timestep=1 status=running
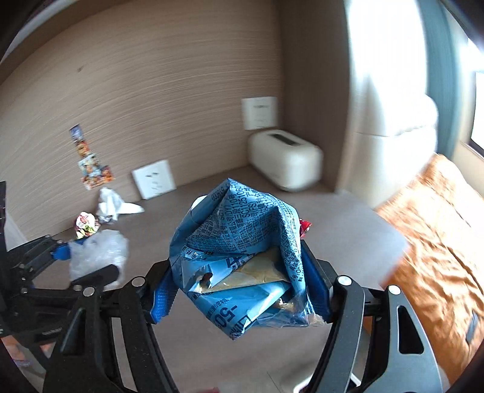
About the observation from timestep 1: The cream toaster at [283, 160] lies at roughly 36.7 centimeters from the camera.
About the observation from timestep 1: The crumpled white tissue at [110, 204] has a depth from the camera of 35.7 centimeters.
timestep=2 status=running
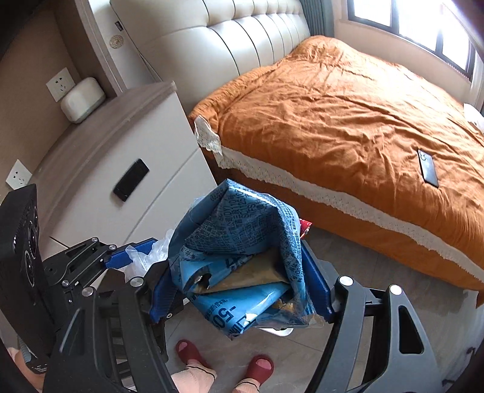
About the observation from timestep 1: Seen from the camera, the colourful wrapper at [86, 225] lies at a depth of 29.1 centimeters.
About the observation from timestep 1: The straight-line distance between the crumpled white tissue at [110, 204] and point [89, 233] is 8.9 centimeters.
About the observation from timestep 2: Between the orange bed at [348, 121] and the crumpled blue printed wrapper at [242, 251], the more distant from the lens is the orange bed.
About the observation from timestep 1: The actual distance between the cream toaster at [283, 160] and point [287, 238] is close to 30.8 centimeters.
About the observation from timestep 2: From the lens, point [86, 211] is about 21.3 centimeters away.
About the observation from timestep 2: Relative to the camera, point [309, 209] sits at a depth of 65.8 centimeters.
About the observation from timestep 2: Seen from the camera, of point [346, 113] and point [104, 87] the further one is point [346, 113].
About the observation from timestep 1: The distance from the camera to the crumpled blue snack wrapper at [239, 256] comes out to 8.8 centimeters.
